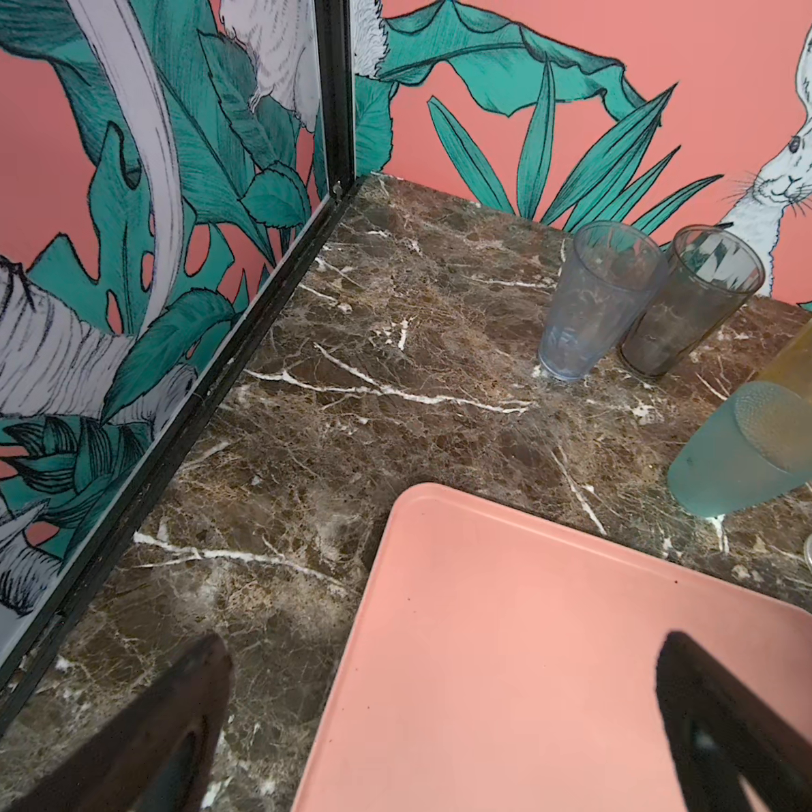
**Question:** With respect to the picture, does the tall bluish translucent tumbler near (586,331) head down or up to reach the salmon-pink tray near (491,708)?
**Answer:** down

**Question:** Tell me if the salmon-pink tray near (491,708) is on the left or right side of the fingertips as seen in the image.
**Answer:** right

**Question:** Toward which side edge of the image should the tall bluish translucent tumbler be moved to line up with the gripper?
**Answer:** left

